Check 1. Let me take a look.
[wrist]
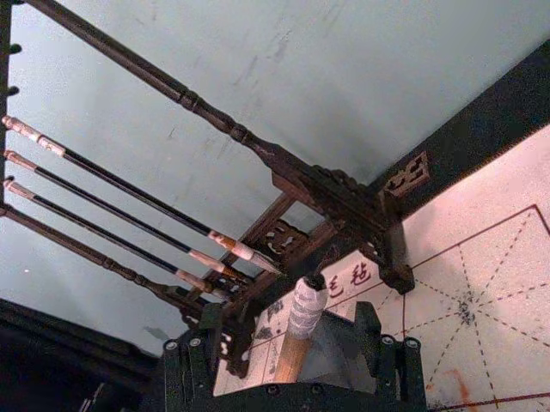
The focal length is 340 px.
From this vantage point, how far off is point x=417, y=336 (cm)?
21.8
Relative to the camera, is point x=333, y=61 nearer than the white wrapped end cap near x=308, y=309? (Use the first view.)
no
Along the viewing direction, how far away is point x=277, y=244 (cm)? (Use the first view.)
31.6
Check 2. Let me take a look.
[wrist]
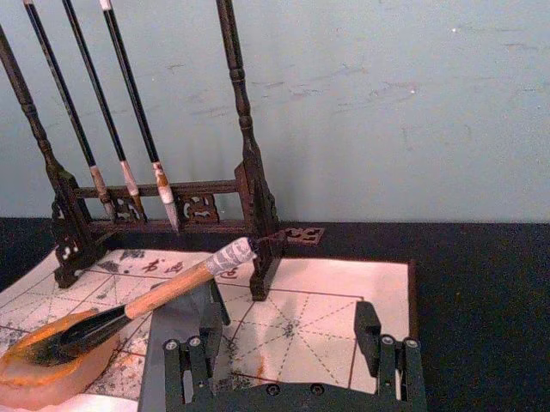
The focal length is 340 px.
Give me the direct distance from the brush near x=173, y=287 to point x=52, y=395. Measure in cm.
13.4
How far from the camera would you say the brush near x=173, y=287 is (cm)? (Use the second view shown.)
23.8
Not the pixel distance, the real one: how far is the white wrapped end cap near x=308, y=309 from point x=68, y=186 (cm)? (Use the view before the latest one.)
26.0
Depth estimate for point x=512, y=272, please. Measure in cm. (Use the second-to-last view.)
18.7
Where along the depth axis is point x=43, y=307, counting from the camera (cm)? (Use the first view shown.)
86.3
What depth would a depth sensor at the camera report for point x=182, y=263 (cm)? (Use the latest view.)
41.1
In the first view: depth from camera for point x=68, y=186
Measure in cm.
30.1
